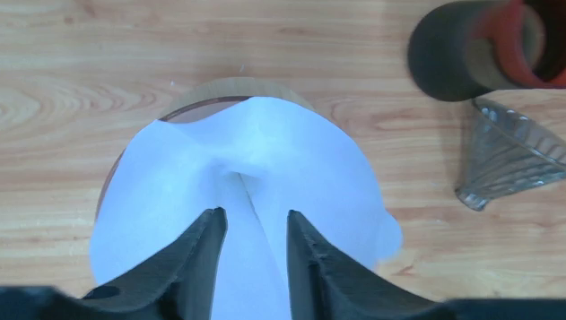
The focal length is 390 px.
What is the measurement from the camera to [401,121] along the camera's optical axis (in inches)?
15.24

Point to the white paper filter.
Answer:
(254, 160)

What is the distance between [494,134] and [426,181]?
0.265 feet

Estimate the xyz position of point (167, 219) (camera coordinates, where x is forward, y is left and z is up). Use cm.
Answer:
(15.4, 4.7, -2.4)

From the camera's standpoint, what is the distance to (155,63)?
1.122 feet

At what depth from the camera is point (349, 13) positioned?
14.29 inches

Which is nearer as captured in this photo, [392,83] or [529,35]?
[529,35]

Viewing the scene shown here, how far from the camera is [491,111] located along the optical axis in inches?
14.83

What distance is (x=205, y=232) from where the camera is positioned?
4.48 inches

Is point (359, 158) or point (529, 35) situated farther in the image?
point (529, 35)

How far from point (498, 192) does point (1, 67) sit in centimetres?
45.7

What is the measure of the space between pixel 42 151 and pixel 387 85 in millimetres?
327

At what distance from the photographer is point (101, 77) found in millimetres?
336

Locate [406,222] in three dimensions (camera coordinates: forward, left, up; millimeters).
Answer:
(405, -126, -65)

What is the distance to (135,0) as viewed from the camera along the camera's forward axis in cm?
33.2

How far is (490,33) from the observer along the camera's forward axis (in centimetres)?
27.8

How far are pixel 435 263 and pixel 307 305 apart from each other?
37.0 cm

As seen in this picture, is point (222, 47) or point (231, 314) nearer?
point (231, 314)
